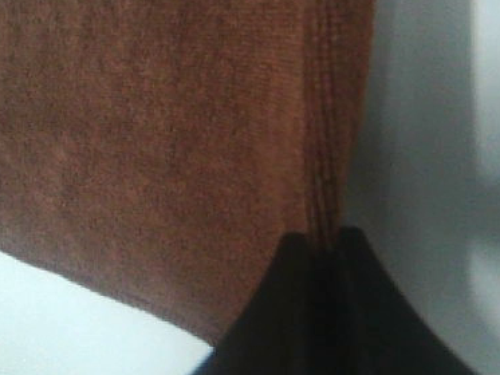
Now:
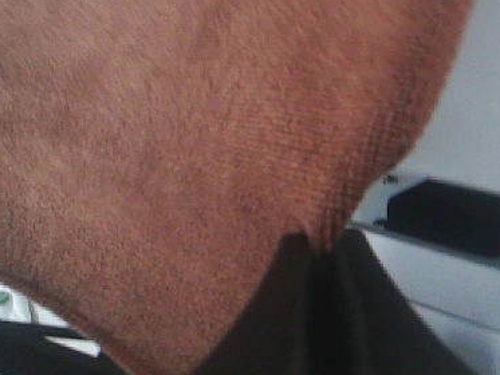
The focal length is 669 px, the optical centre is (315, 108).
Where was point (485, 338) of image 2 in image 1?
out of view
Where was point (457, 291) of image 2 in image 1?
out of view
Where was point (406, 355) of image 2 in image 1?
on the gripper
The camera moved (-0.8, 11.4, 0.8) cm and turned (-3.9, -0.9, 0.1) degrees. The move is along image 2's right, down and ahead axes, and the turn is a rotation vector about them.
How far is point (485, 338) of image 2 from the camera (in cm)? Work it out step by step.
Same point in image 1: out of view, so can't triangulate
Depth by eye ~ 39.3 cm
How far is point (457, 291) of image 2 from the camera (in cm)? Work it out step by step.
Same point in image 1: out of view, so can't triangulate
Depth by eye ~ 40.2 cm
